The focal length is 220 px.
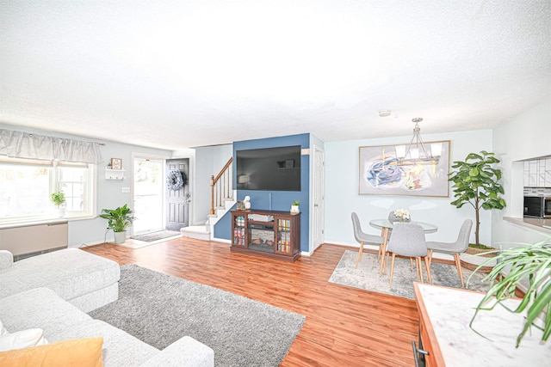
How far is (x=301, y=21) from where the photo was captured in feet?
4.35

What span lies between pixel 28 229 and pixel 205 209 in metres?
3.60

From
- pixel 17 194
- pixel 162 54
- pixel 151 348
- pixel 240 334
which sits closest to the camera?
pixel 151 348

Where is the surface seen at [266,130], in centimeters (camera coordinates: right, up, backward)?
(-16, 95, -391)

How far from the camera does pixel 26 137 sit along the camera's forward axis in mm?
3844

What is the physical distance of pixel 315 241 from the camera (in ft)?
14.5

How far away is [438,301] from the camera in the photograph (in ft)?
3.62

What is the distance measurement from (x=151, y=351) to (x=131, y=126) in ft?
11.8

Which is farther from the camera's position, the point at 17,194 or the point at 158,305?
the point at 17,194

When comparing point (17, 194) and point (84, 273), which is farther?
point (17, 194)

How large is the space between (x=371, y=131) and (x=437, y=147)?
1307 millimetres

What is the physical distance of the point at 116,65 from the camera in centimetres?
182

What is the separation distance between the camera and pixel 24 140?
3826mm

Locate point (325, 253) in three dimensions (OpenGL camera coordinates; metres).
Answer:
(0.97, -1.36, -4.25)

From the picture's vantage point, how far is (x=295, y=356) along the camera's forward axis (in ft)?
5.85

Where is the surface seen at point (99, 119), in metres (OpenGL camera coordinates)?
(-2.67, 0.97, -3.34)

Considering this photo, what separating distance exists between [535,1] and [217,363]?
9.80ft

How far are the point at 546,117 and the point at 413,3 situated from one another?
2.55 metres

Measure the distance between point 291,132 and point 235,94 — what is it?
1912mm

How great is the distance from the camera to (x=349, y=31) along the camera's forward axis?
1397mm

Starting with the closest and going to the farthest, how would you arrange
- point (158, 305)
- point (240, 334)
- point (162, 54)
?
point (162, 54) → point (240, 334) → point (158, 305)

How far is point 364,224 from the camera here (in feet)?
15.3

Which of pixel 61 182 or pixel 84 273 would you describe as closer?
pixel 84 273
